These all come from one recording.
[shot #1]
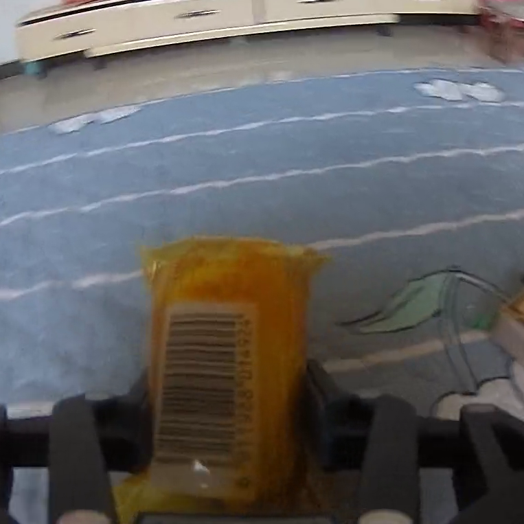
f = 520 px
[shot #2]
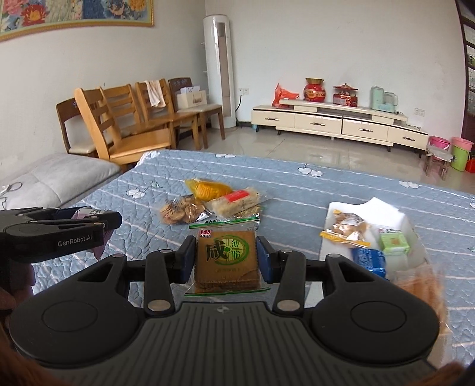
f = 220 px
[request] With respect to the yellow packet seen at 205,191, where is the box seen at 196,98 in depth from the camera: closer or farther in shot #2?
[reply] Farther.
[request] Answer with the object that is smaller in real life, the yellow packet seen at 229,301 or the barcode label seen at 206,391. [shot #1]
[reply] The barcode label.
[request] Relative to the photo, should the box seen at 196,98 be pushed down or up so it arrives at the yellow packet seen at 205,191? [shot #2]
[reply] Down.
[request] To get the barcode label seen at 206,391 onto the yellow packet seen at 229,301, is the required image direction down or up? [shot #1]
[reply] Up.
